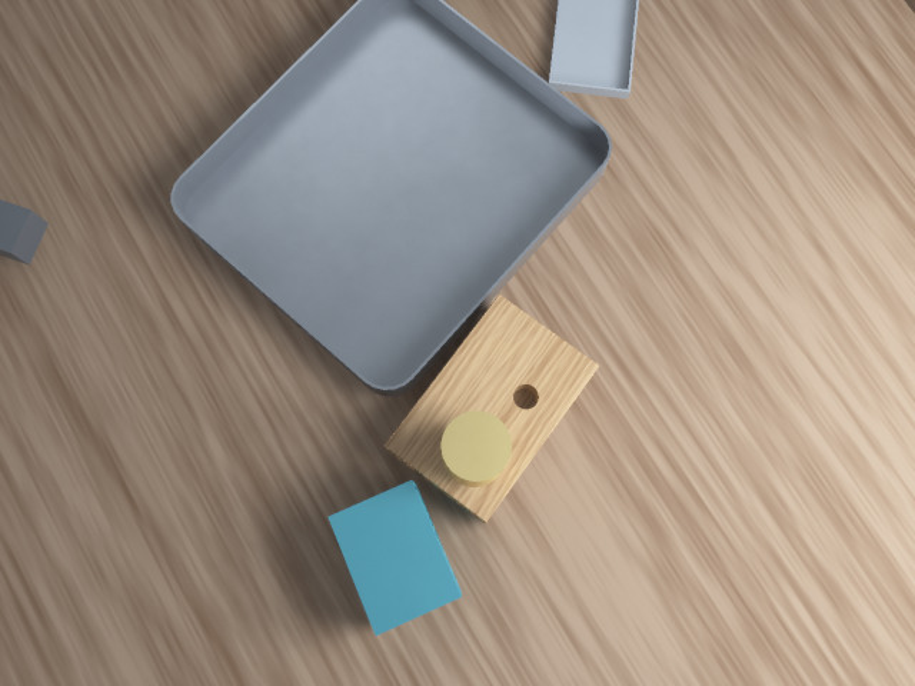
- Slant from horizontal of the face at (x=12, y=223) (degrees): 0 deg
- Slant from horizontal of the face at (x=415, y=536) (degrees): 0 deg
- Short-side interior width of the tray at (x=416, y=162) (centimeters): 19.8 cm
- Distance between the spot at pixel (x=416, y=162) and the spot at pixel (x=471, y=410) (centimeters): 18.2 cm
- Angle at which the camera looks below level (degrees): 77 deg
